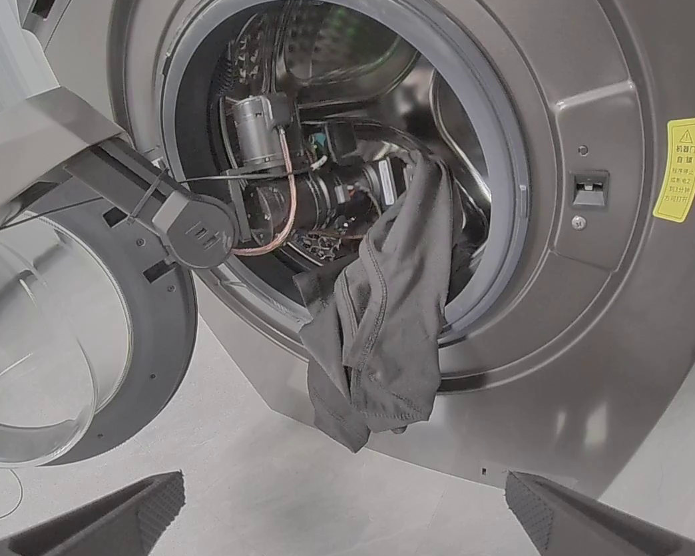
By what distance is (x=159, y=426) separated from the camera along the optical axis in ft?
2.461

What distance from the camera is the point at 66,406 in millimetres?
365

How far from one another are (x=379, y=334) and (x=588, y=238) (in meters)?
0.160

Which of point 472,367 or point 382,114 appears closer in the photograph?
point 472,367

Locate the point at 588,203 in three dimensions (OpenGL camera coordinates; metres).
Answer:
(0.135, 0.044, -0.171)

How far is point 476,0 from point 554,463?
43.9cm

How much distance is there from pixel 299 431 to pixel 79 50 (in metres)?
0.685

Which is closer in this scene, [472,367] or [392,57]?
[472,367]

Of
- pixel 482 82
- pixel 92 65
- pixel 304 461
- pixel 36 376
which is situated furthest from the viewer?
pixel 304 461

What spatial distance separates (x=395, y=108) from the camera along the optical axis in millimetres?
473

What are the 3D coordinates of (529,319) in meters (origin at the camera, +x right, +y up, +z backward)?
(0.136, -0.029, -0.241)

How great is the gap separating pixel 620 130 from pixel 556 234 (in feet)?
0.237

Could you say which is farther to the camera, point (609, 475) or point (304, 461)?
point (304, 461)

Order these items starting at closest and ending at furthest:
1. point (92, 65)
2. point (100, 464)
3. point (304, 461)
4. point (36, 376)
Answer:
point (92, 65) < point (36, 376) < point (304, 461) < point (100, 464)

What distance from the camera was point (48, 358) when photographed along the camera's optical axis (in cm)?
33.3

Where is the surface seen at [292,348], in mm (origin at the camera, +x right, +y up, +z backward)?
(-72, -92, -445)

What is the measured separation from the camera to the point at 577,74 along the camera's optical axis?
135mm

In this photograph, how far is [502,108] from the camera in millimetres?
163

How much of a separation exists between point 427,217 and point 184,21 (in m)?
0.238

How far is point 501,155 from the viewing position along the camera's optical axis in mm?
179

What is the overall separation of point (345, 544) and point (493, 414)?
0.331 metres

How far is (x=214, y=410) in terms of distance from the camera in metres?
0.747

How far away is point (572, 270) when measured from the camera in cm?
20.0
